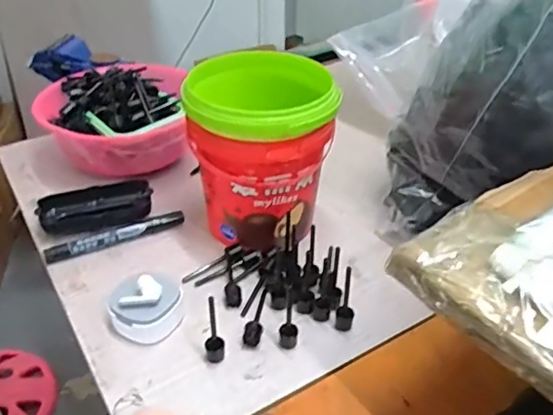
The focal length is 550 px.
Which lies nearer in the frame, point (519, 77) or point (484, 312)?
point (484, 312)

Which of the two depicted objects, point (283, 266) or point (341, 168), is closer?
point (283, 266)

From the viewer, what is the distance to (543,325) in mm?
269

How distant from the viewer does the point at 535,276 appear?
0.927 feet

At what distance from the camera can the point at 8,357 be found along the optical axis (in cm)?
127.3

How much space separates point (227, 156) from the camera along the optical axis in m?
0.457

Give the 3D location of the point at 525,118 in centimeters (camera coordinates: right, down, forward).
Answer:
(18.4, -6.6, 40.2)

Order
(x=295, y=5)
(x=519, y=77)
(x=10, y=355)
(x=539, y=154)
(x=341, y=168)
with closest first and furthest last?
(x=519, y=77)
(x=539, y=154)
(x=341, y=168)
(x=10, y=355)
(x=295, y=5)

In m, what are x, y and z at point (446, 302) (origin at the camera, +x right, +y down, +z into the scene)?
(0.094, 0.052, 0.300)

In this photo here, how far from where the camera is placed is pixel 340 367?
419mm

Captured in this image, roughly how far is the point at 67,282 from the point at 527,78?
41.0 cm

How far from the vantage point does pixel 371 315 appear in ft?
1.520

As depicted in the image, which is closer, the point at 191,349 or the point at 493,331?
the point at 493,331

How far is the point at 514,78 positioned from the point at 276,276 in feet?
0.810

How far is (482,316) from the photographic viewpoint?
0.940 feet

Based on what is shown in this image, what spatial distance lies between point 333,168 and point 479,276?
1.502 feet

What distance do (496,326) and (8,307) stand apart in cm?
150.4

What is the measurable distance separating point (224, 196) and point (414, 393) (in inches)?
9.05

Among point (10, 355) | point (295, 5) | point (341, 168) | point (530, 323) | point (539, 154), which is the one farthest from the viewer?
point (295, 5)

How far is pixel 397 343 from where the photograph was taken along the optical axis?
434 mm

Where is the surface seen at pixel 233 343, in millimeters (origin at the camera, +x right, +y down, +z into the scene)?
(-35, 109, 436)

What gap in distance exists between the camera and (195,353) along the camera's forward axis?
1.408ft

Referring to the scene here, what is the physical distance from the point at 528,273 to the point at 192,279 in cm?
29.8
